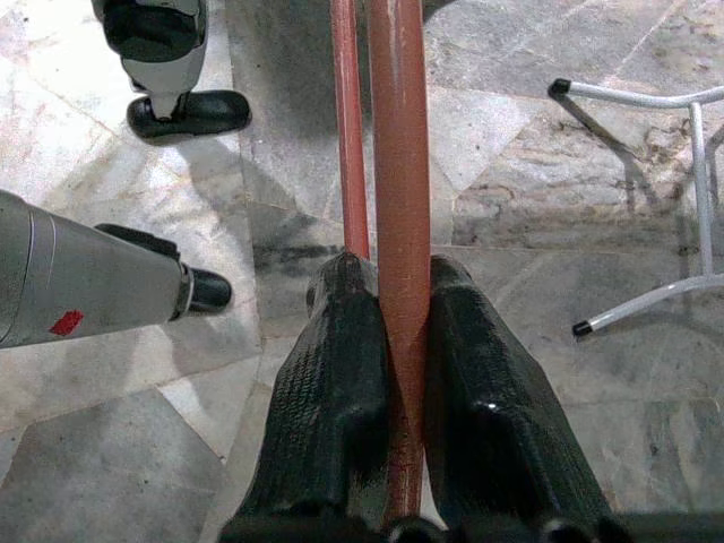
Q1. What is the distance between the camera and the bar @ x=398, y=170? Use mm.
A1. approx. 70 millimetres

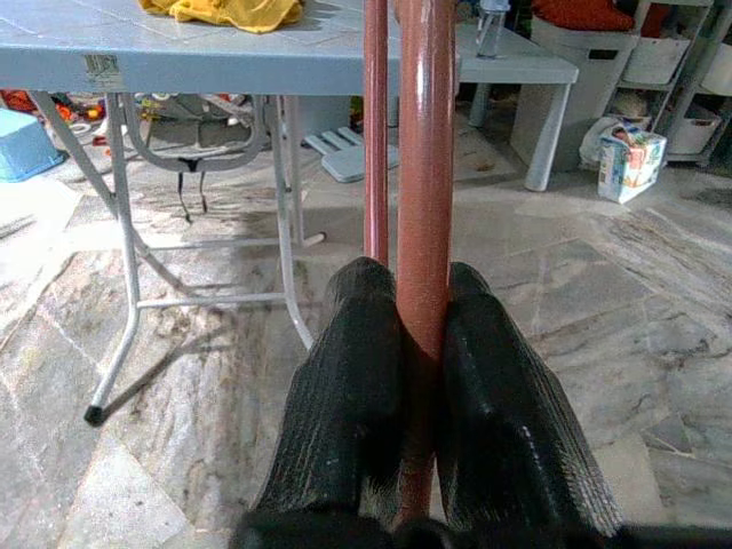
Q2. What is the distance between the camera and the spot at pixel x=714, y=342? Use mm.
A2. approx. 1209 millimetres

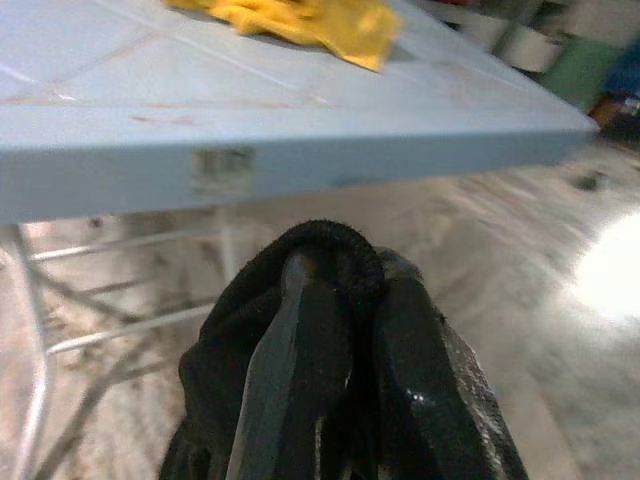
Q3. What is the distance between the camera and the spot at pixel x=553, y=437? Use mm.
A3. approx. 986 millimetres

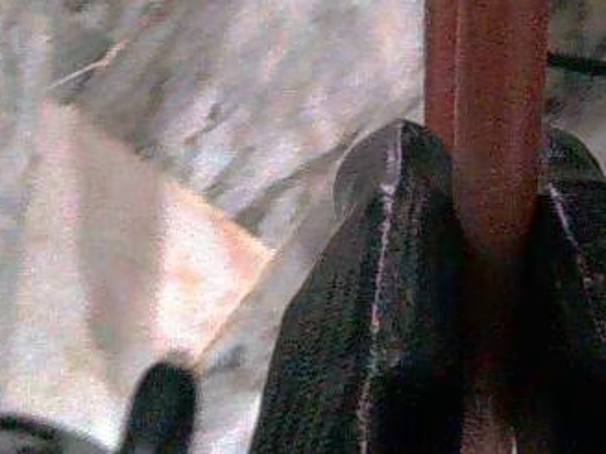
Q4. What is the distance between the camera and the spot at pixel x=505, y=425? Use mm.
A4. approx. 80 millimetres

